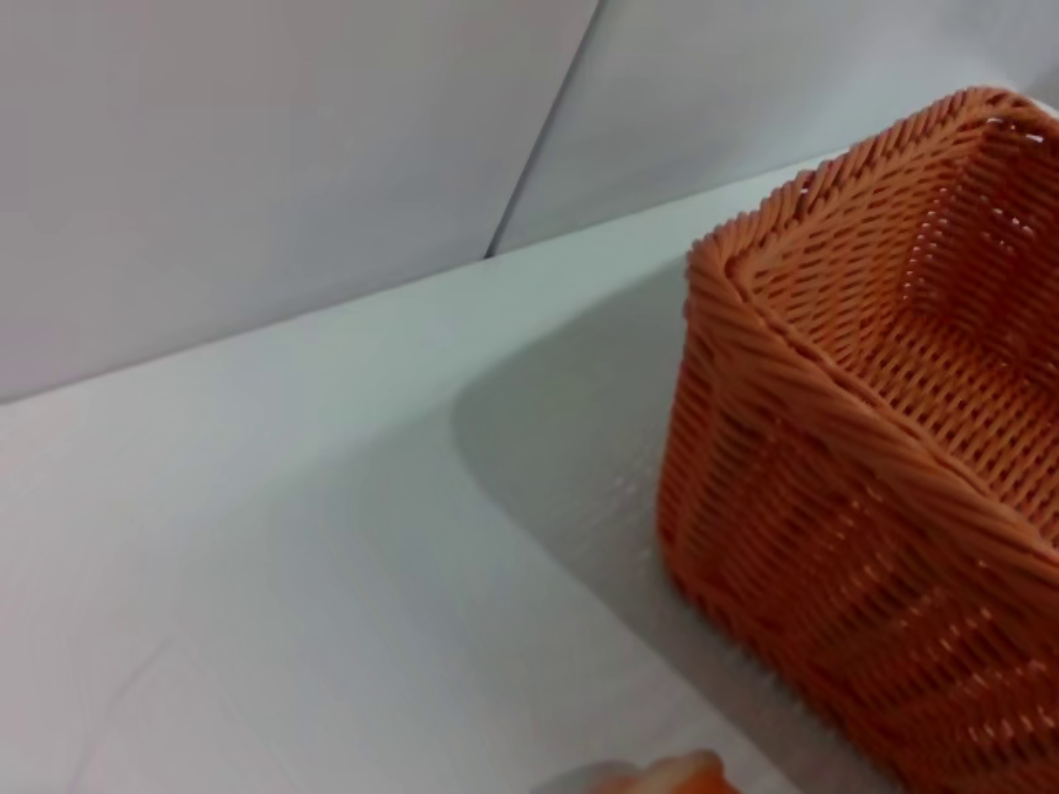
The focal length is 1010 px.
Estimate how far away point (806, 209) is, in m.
0.293
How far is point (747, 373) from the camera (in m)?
0.216
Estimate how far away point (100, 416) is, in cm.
25.7
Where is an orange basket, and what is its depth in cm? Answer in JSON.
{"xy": [857, 497], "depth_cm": 21.5}
